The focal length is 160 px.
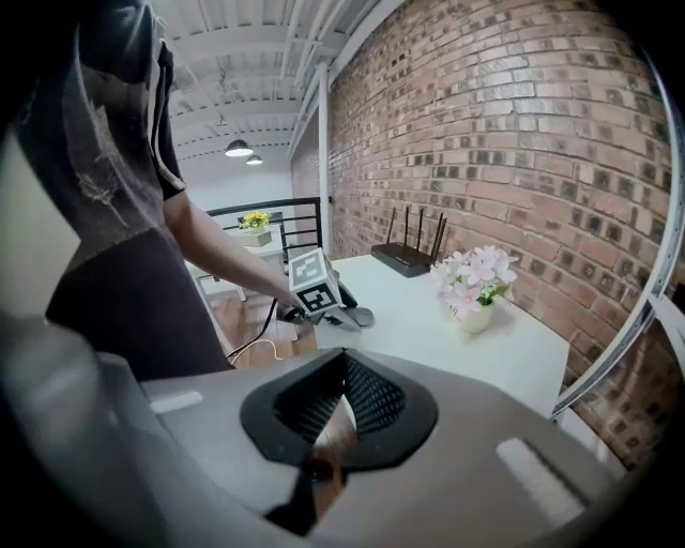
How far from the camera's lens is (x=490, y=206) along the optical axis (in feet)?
1.38

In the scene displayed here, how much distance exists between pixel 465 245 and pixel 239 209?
1988 millimetres

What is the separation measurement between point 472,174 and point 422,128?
1.143 ft

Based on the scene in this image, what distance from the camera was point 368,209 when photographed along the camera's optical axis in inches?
45.62

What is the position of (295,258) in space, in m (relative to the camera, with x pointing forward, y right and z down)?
(0.265, -0.085, -0.018)

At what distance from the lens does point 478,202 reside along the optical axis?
0.46m

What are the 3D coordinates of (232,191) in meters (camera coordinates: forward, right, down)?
(3.833, -3.284, -2.254)

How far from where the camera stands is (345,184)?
4.770ft

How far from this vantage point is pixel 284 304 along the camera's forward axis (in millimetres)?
308

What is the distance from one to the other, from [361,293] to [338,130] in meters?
1.71

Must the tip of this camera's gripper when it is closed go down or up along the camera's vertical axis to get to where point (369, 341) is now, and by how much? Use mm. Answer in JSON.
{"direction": "down", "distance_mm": 102}

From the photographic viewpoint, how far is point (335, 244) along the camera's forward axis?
2043mm

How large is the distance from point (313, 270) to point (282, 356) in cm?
109.5

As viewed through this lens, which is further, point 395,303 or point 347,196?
point 347,196

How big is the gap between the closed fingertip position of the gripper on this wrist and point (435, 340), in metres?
0.31

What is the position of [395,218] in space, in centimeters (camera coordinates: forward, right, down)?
(90.8, 28.7, -29.6)

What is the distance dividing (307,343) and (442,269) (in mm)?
1121

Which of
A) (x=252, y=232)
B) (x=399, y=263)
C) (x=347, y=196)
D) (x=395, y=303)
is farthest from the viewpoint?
(x=347, y=196)

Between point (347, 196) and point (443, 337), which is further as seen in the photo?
point (347, 196)

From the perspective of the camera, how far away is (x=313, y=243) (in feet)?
6.77

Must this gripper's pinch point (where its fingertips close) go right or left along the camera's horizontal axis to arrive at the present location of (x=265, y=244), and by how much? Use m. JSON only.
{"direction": "left", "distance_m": 0.489}

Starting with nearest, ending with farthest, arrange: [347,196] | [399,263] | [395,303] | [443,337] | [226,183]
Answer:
1. [443,337]
2. [395,303]
3. [399,263]
4. [347,196]
5. [226,183]

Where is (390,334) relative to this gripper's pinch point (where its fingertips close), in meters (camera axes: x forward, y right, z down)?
(0.235, 0.104, 0.094)

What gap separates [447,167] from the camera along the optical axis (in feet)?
1.73

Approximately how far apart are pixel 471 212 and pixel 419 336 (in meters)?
0.50

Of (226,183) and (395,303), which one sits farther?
(226,183)

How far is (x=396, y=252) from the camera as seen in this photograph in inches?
26.06
